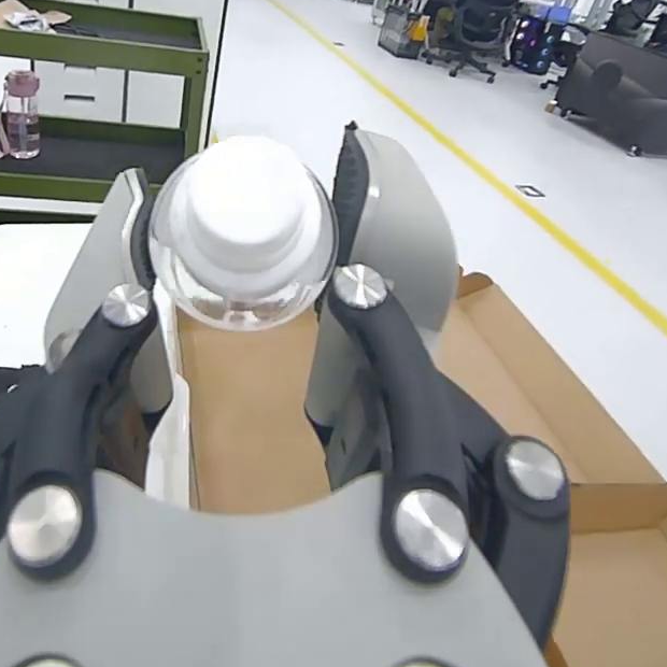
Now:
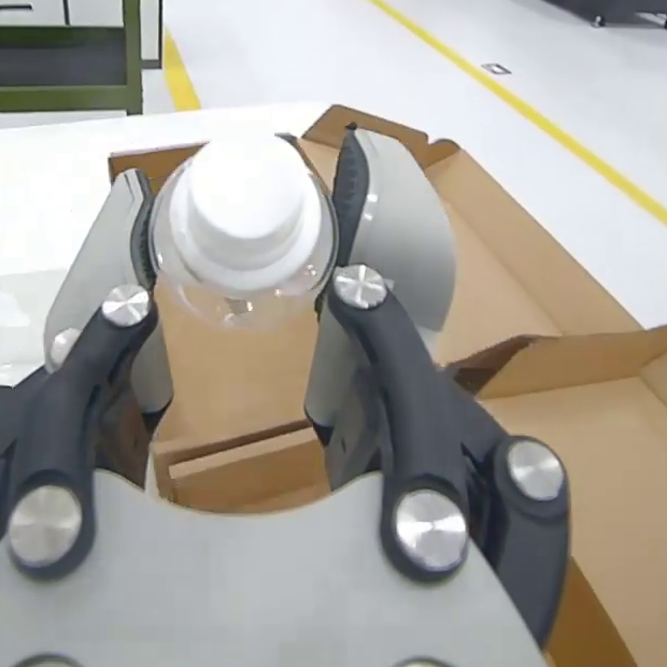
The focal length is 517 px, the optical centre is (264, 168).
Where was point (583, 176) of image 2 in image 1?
[616, 307]
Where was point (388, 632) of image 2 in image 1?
on the gripper
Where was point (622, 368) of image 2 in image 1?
[640, 519]
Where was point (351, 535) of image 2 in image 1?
on the gripper
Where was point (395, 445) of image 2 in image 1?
on the gripper
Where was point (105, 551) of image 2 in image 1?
on the gripper
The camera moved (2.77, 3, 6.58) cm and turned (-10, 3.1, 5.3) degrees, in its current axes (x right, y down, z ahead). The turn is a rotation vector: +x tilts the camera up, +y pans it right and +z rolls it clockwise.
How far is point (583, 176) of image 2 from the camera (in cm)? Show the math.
Same point in image 1: (616, 307)
Lens distortion: too large to triangulate
Depth: about 171.5 cm
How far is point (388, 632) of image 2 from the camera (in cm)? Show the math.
Same point in image 1: it moves with the camera, so can't triangulate
Depth: about 4.9 cm
